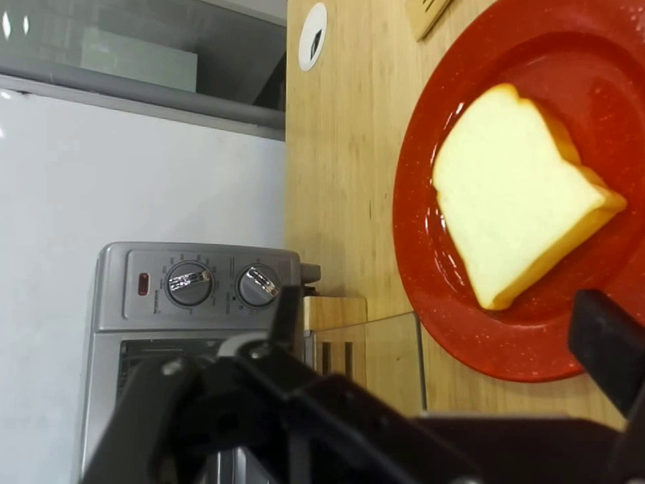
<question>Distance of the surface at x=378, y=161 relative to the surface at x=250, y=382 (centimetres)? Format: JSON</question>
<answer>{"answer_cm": 40.6}</answer>
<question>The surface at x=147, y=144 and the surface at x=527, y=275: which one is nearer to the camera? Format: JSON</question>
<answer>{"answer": "surface at x=527, y=275"}</answer>
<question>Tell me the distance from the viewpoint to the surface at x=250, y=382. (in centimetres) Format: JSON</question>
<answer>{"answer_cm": 10.8}</answer>
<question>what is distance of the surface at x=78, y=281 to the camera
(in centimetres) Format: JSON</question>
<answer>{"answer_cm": 66.3}</answer>
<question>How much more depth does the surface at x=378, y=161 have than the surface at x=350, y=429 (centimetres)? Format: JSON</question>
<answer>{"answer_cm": 40.9}</answer>
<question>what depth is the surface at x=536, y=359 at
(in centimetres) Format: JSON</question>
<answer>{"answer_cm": 28.1}</answer>
